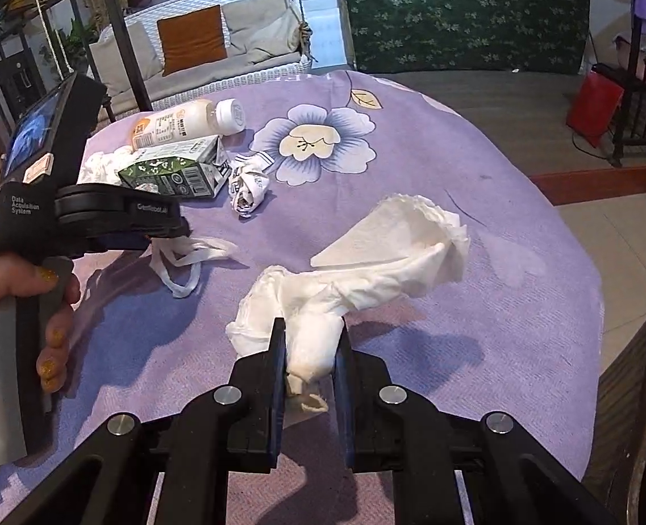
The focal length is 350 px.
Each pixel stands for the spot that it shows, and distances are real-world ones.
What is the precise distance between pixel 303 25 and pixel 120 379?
1.460 meters

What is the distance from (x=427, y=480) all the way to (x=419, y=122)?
347 mm

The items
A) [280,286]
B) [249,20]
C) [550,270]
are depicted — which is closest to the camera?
[280,286]

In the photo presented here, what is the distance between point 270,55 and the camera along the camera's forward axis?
4.238ft

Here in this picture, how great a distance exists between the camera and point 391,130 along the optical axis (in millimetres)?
336

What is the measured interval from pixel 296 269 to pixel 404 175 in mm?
128

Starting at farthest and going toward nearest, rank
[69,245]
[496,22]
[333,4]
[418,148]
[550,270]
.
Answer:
[333,4], [496,22], [418,148], [550,270], [69,245]

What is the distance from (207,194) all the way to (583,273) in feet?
1.035

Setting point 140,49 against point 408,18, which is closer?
point 140,49

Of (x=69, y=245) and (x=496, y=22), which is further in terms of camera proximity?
(x=496, y=22)

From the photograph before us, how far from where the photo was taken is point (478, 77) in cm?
187.1

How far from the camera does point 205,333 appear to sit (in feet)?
0.654

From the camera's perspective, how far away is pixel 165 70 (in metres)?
1.574

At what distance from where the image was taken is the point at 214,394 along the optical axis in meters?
0.076

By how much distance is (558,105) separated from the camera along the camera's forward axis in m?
1.499

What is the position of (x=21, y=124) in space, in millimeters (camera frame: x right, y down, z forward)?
(-206, -91, 158)

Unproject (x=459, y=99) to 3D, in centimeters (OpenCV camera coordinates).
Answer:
(73.8, -85.8, 162.1)

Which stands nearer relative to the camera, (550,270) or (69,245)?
(69,245)

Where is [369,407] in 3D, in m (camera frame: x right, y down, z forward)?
(0.011, 0.034, 0.077)

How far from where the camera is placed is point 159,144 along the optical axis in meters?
0.353

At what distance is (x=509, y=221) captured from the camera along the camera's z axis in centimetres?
21.4

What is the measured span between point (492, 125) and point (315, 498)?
164.8 cm

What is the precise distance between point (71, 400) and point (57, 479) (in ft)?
0.557
